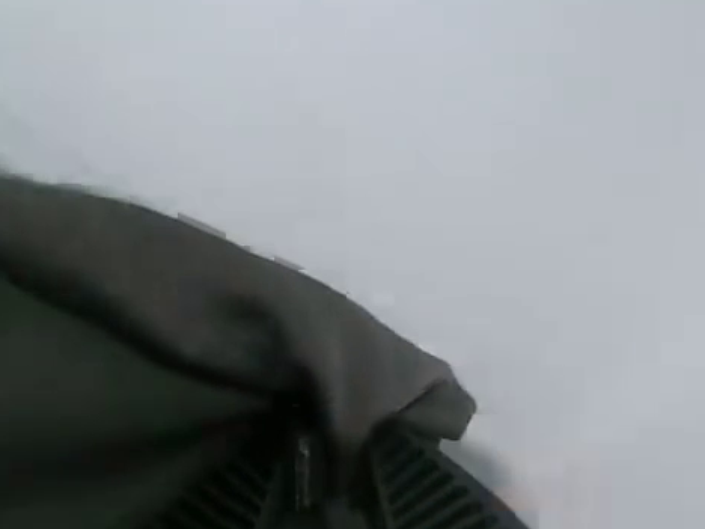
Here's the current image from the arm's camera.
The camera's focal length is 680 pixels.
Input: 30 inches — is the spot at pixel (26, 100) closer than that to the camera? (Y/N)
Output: Y.
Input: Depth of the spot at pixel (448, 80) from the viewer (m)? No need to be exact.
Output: 0.50 meters.
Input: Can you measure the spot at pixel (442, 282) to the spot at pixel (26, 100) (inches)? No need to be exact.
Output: 14 inches.
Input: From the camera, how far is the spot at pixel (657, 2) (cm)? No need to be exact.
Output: 44 centimeters.
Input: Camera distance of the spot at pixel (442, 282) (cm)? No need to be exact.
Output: 58 centimeters.
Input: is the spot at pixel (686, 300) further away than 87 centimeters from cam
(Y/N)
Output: N.
